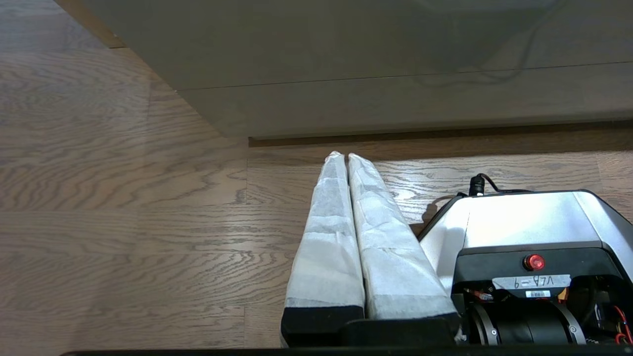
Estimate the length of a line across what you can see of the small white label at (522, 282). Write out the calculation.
True size: about 13.4 cm
Edges: (493, 284), (570, 280)
Size in pixels = sqrt((570 - 493)^2 + (284 - 280)^2) = 77 px
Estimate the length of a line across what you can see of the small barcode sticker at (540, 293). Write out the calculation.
True size: about 4.3 cm
Edges: (525, 293), (550, 293)
Size in pixels = 550 - 525 = 25 px
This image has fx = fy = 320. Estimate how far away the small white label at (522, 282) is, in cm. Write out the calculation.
Distance from the camera = focal length * true size / size in pixels = 320 * 13.4 / 77 = 55.7 cm
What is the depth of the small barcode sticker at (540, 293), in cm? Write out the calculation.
Distance from the camera = focal length * true size / size in pixels = 320 * 4.3 / 25 = 55.0 cm
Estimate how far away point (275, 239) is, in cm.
86.9
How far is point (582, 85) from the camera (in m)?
0.59
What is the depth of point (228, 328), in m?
0.83
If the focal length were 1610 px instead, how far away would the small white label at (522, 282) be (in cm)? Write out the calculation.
Distance from the camera = focal length * true size / size in pixels = 1610 * 13.4 / 77 = 280.2 cm
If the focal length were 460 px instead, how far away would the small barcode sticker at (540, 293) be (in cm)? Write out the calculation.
Distance from the camera = focal length * true size / size in pixels = 460 * 4.3 / 25 = 79.1 cm
